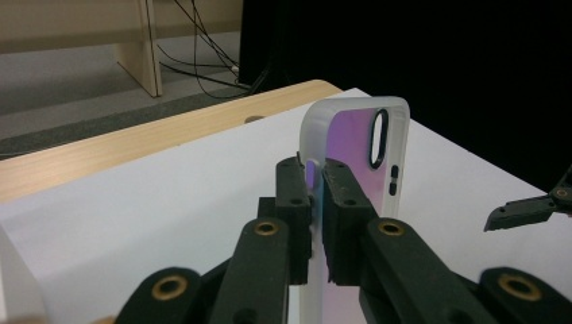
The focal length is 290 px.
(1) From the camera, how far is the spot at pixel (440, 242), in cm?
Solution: 33.9 centimetres, roughly.
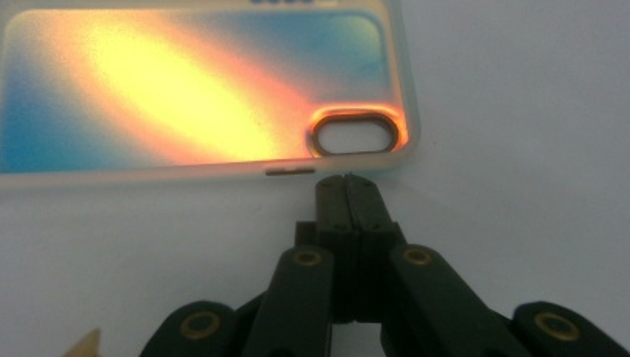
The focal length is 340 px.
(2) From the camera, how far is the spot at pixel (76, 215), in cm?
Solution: 11.3 centimetres, roughly.
